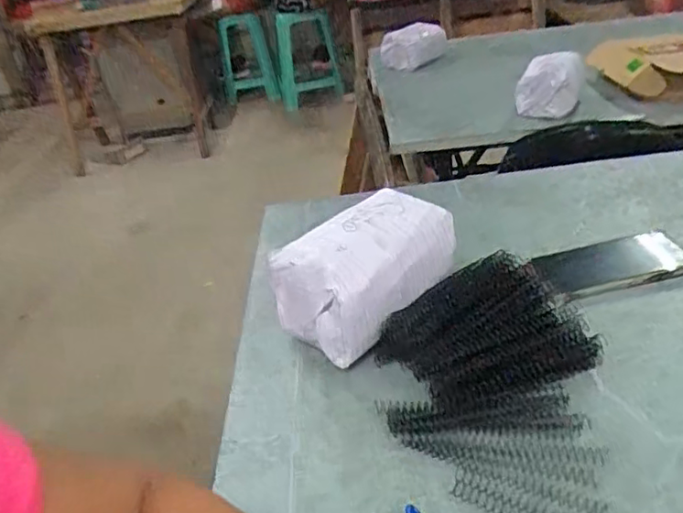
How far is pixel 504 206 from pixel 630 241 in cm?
18.3

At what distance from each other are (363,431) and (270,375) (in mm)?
131

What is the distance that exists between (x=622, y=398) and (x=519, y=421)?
9.2cm

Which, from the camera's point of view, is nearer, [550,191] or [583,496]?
[583,496]

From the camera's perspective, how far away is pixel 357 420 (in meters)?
0.543

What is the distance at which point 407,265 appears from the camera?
581mm

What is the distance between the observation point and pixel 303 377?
0.605 metres

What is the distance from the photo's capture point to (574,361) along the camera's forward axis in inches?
21.73

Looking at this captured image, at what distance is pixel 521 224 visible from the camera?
80.8 centimetres

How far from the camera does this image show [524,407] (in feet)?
1.702

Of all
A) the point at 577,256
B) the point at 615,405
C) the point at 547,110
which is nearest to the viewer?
the point at 615,405

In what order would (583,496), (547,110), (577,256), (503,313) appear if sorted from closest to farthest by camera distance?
(583,496), (503,313), (577,256), (547,110)

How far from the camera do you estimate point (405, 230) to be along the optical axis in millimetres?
601

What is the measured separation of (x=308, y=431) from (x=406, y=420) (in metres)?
0.089

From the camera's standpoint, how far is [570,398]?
0.522m

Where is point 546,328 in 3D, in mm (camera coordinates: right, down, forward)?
(193, 68, 577)

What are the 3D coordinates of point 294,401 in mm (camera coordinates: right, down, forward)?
(-45, 139, 588)

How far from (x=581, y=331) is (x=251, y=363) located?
332 millimetres

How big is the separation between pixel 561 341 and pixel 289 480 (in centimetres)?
27.5

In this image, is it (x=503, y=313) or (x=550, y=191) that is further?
(x=550, y=191)

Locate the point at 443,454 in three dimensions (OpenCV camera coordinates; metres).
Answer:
(0.083, 0.162, 0.499)

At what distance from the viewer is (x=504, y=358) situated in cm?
55.2
